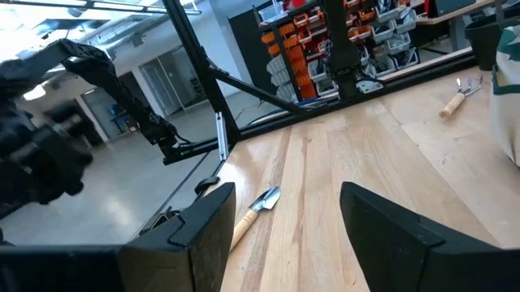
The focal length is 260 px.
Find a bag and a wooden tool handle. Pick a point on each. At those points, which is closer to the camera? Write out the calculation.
Bag: at (504, 104), depth ≈ 27.0 cm
Wooden tool handle: at (242, 226), depth ≈ 39.5 cm
Compare the depths: 27.0 < 39.5
Closer to the camera: bag
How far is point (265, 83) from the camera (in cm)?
354.4
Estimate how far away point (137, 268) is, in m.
0.039
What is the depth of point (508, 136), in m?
0.288
